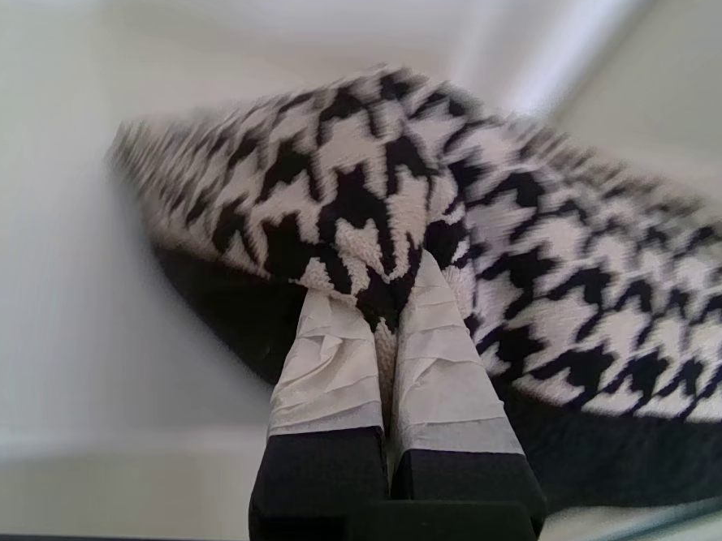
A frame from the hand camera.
Which lies at the greater depth: the point at 11,236 or the point at 637,101?
=> the point at 637,101
Which of the point at 10,211 or the point at 23,438 is the shorter distance from the camera?
=> the point at 23,438
How distant is the point at 33,368 from the point at 23,283? (Unit: m)
=> 0.070 metres
